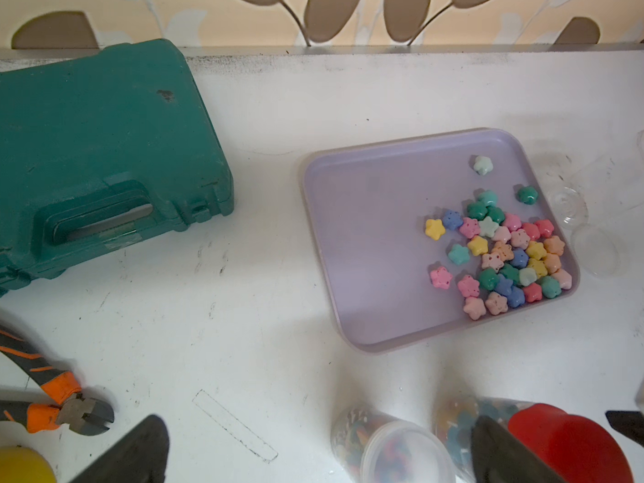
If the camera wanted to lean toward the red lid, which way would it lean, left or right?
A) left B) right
B
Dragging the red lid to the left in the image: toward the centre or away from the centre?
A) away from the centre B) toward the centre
B
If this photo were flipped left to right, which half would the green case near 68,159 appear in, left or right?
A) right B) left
A
